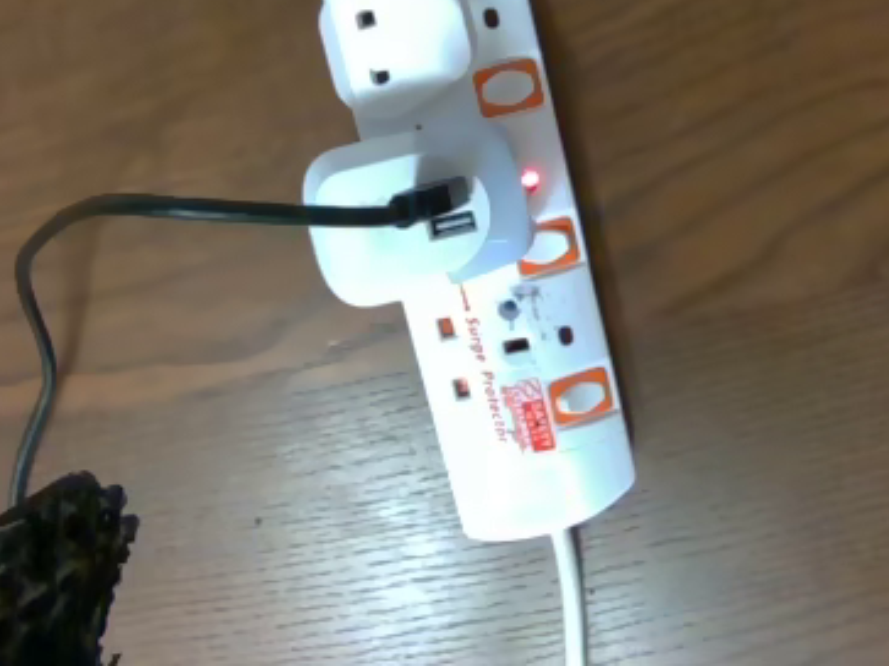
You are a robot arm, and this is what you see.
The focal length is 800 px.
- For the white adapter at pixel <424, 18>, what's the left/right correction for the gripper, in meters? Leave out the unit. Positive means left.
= +0.019
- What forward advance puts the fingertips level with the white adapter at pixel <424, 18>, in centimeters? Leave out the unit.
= 18.7
